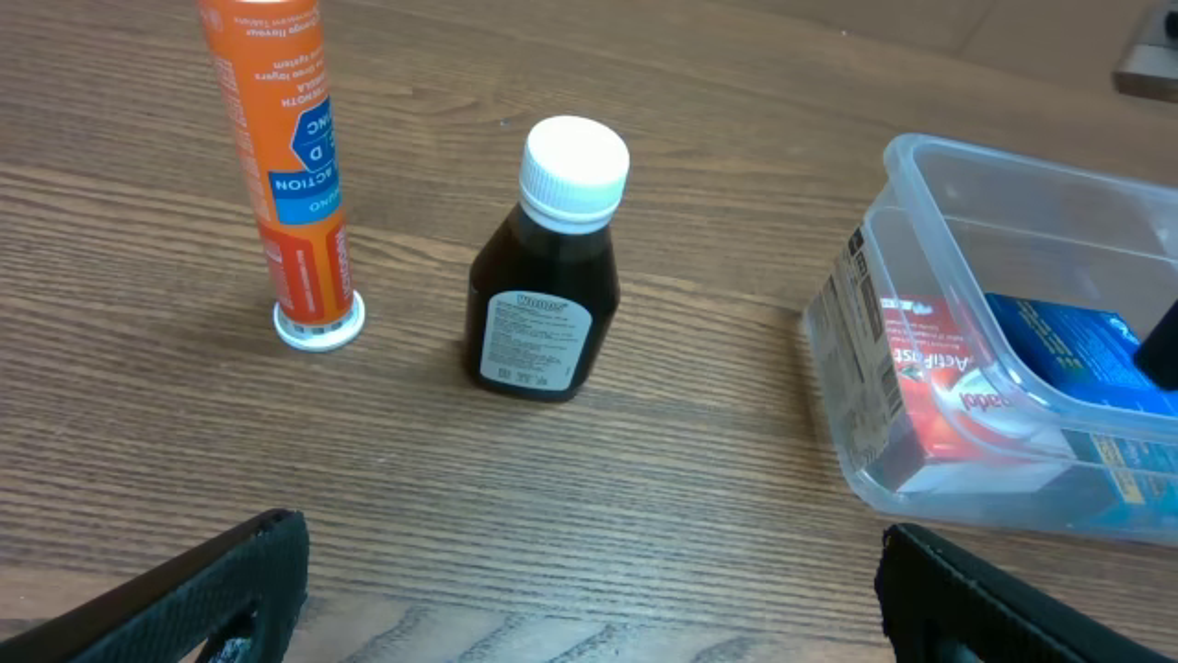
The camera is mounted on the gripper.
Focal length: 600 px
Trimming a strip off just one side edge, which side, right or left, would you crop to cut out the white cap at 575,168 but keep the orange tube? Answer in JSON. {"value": "right"}
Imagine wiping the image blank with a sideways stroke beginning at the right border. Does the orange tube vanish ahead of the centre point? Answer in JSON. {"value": "no"}
